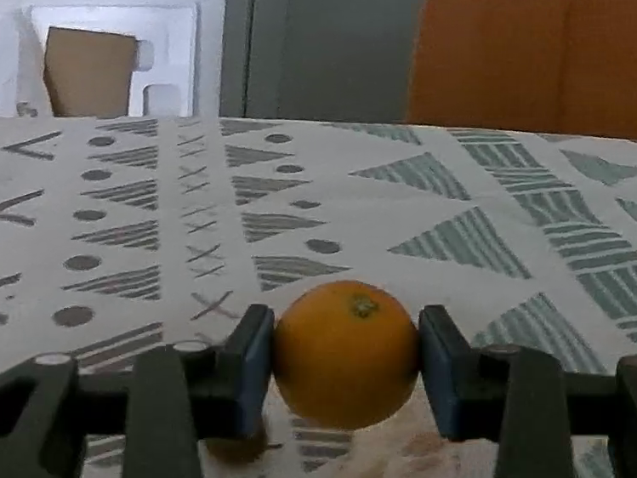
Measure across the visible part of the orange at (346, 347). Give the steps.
True size ≈ 3.4 cm
Edge pixels: (346, 281), (346, 429)
Apparent size = 429 - 281 = 148 px
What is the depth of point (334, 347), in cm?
13.1
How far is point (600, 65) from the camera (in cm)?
79.4
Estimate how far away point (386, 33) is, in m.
1.708
